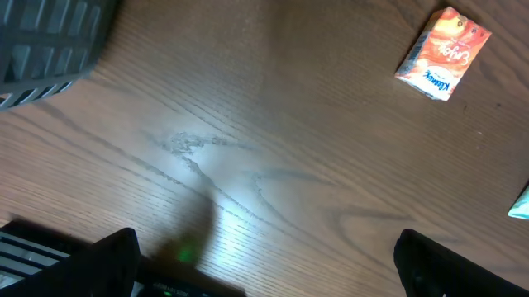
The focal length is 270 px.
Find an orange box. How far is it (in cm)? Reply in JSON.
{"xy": [452, 38], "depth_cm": 25.2}
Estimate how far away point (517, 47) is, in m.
0.285
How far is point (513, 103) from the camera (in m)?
0.301
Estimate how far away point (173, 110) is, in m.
0.294
